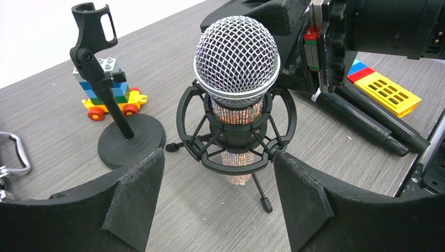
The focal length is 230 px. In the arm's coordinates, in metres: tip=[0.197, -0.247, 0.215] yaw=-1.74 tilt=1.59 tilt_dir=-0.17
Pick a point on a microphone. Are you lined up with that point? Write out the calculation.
Microphone: pixel (237, 57)
Spot straight below the gripper: (222, 239)
Gap right in the picture ≈ 0.012 m
Gap up in the picture ≈ 0.022 m
Picture right, in the arm's axes = (cos(yaw), sin(yaw)) = (cos(-1.74), sin(-1.74)) = (-0.168, -0.986)
Picture up, in the arm's axes = (-sin(yaw), cos(yaw)) = (0.986, -0.168)
Move = gap right * picture right + gap up * picture up = 0.012 * (-0.168, -0.986) + 0.022 * (0.986, -0.168) = (0.020, -0.016) m
Goal = tip + move = (0.197, -0.247) + (0.020, -0.016) = (0.217, -0.263) m
Distance to move = sqrt(0.020^2 + (-0.016)^2) = 0.026 m
Lined up (within 0.02 m)? 0.026 >= 0.02, so no
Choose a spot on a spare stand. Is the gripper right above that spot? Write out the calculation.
Spare stand: pixel (130, 141)
Spot straight below the gripper: (222, 239)
Gap right in the picture ≈ -0.152 m
Gap up in the picture ≈ 0.146 m
Picture right, in the arm's axes = (cos(yaw), sin(yaw)) = (cos(-1.74), sin(-1.74)) = (-0.168, -0.986)
Picture up, in the arm's axes = (-sin(yaw), cos(yaw)) = (0.986, -0.168)
Move = gap right * picture right + gap up * picture up = -0.152 * (-0.168, -0.986) + 0.146 * (0.986, -0.168) = (0.169, 0.125) m
Goal = tip + move = (0.197, -0.247) + (0.169, 0.125) = (0.366, -0.122) m
Distance to move = sqrt(0.169^2 + 0.125^2) = 0.210 m
Lined up (within 0.02 m)? 0.210 >= 0.02, so no
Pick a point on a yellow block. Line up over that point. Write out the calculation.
Yellow block: pixel (394, 95)
Spot straight below the gripper: (222, 239)
Gap right in the picture ≈ 0.318 m
Gap up in the picture ≈ 0.233 m
Picture right, in the arm's axes = (cos(yaw), sin(yaw)) = (cos(-1.74), sin(-1.74)) = (-0.168, -0.986)
Picture up, in the arm's axes = (-sin(yaw), cos(yaw)) = (0.986, -0.168)
Move = gap right * picture right + gap up * picture up = 0.318 * (-0.168, -0.986) + 0.233 * (0.986, -0.168) = (0.176, -0.353) m
Goal = tip + move = (0.197, -0.247) + (0.176, -0.353) = (0.373, -0.600) m
Distance to move = sqrt(0.176^2 + (-0.353)^2) = 0.394 m
Lined up before the move (within 0.02 m)? 0.394 >= 0.02, so no
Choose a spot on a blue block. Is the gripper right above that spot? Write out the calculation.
Blue block: pixel (358, 68)
Spot straight below the gripper: (222, 239)
Gap right in the picture ≈ 0.282 m
Gap up in the picture ≈ 0.312 m
Picture right, in the arm's axes = (cos(yaw), sin(yaw)) = (cos(-1.74), sin(-1.74)) = (-0.168, -0.986)
Picture up, in the arm's axes = (-sin(yaw), cos(yaw)) = (0.986, -0.168)
Move = gap right * picture right + gap up * picture up = 0.282 * (-0.168, -0.986) + 0.312 * (0.986, -0.168) = (0.260, -0.330) m
Goal = tip + move = (0.197, -0.247) + (0.260, -0.330) = (0.457, -0.577) m
Distance to move = sqrt(0.260^2 + (-0.330)^2) = 0.420 m
Lined up (within 0.02 m)? 0.420 >= 0.02, so no
